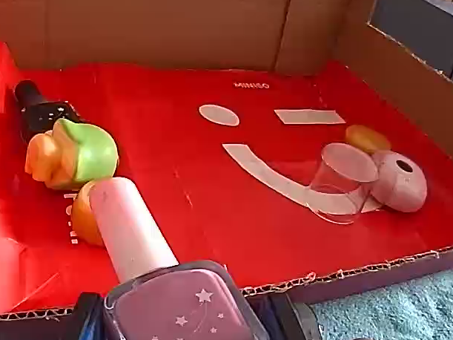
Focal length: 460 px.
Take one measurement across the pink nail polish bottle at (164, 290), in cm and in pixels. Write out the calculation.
Real size ≈ 3.2 cm
Edges: (105, 314), (223, 268)
Apparent size = √((223 - 105)² + (314 - 268)²) = 127 px
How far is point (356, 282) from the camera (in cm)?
19.3
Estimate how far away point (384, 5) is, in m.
1.269
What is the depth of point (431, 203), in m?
0.296
